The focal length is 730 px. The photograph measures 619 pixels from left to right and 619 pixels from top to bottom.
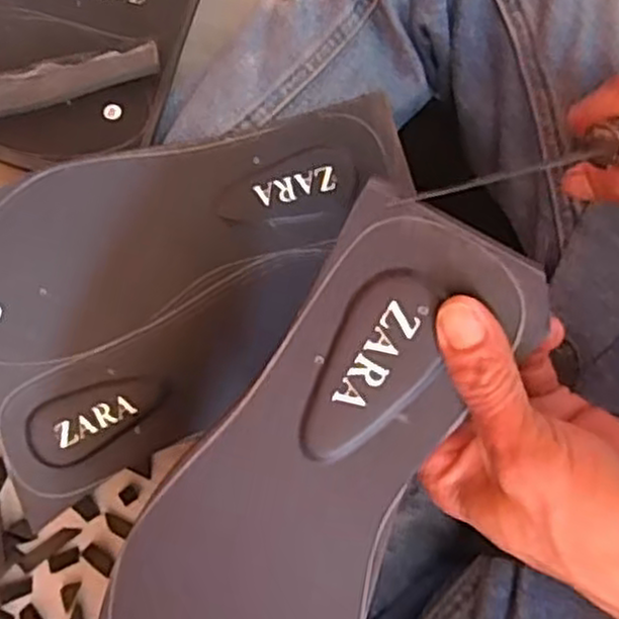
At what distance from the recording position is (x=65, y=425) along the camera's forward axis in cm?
40.4

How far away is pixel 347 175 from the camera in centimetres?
40.8

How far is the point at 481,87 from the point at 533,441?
0.229 metres

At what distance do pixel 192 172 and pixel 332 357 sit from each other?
0.520 ft

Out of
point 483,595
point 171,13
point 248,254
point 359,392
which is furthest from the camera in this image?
point 171,13

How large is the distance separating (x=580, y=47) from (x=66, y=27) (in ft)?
1.006

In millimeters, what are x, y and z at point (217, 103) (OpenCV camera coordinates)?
(-53, -118, 407)

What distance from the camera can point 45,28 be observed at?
17.59 inches

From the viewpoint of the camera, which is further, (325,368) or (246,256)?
(246,256)

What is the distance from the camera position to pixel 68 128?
16.66 inches

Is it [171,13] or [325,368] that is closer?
[325,368]

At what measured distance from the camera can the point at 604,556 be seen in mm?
259

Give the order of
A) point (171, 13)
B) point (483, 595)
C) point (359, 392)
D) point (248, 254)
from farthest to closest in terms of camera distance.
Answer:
point (171, 13) > point (248, 254) > point (483, 595) > point (359, 392)

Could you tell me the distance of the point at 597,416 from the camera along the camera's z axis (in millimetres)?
307

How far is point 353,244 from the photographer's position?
279mm

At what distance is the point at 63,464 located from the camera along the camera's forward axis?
407 mm

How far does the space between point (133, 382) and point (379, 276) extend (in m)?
0.187

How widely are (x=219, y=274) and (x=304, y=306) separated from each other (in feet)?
0.438

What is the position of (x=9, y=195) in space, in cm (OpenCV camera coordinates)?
(-16.3, -6.1, 37.8)

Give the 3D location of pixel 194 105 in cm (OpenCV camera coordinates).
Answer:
(-6.8, -12.0, 41.5)

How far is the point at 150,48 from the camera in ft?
1.405

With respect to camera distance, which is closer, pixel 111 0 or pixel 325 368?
pixel 325 368

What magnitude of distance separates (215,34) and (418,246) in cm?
32.9
